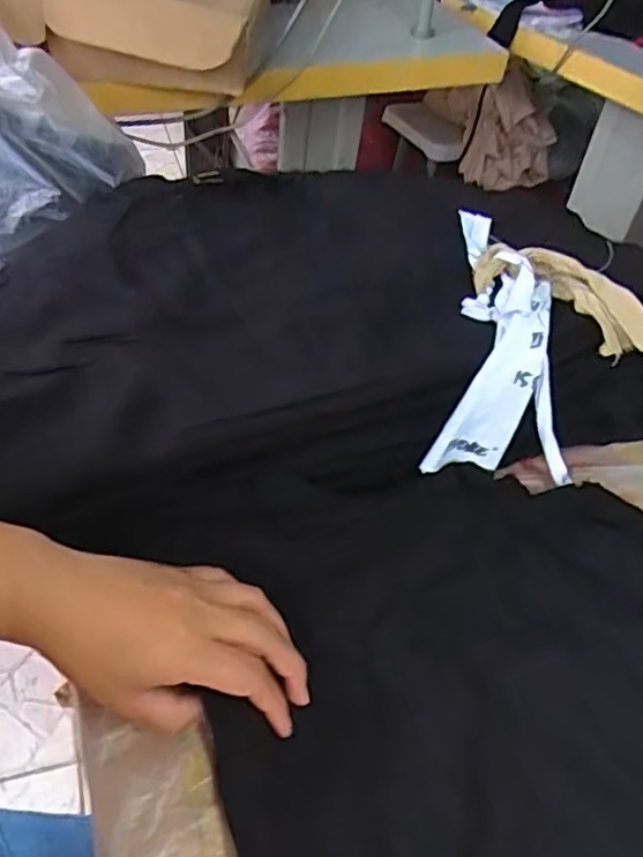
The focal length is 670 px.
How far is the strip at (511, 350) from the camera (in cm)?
47.5
